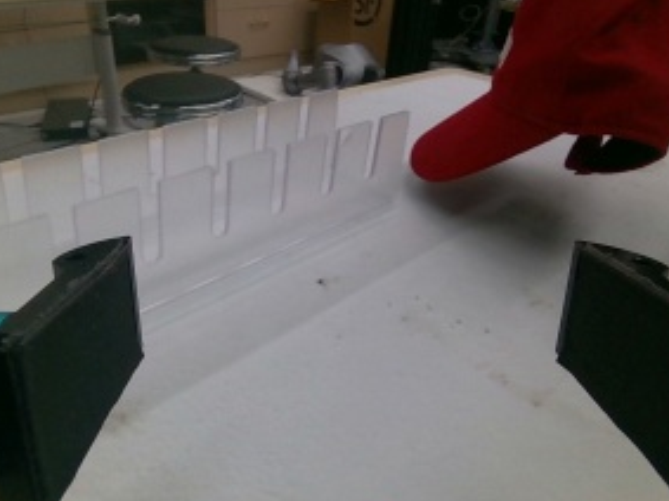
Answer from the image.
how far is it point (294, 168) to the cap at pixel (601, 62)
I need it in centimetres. 16.8
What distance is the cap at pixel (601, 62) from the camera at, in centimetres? 27.0
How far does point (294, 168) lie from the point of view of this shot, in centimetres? 28.4
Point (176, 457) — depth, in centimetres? 18.7
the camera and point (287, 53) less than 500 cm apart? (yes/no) Yes.
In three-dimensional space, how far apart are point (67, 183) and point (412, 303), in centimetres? 19.2
